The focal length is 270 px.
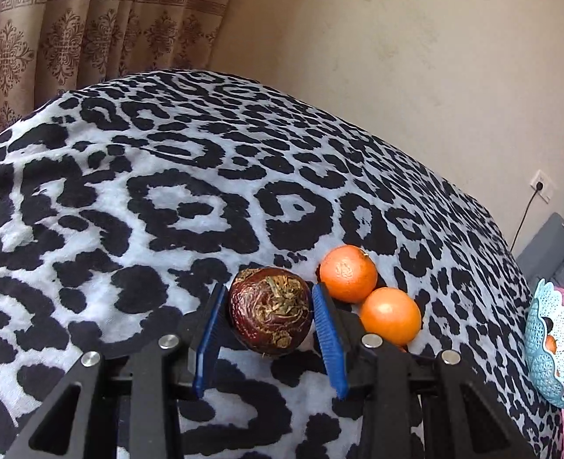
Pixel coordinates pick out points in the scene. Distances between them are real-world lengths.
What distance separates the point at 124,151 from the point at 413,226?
0.972 ft

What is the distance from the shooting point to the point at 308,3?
0.719 metres

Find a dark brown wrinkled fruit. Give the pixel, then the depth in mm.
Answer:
(270, 311), 103 mm

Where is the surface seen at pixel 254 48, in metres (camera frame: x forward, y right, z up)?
(0.864, -0.099, 0.695)

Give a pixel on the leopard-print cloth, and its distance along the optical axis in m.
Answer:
[98, 203], 0.150 m

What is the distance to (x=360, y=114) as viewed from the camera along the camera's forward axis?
90.9cm

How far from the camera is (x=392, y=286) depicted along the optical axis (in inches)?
8.26

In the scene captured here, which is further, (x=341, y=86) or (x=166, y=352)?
(x=341, y=86)

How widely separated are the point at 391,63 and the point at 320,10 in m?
0.321

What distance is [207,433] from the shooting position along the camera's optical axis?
0.092 meters

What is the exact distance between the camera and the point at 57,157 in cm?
14.2

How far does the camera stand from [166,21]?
1.731 ft

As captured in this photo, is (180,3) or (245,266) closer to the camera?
(245,266)

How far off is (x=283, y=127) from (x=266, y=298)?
0.288 m

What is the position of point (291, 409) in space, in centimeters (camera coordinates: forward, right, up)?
(11.6, 0.6, -9.3)

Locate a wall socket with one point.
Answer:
(542, 185)

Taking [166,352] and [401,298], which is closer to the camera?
[166,352]

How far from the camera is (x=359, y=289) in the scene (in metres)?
0.164

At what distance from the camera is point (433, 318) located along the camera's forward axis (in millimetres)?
202
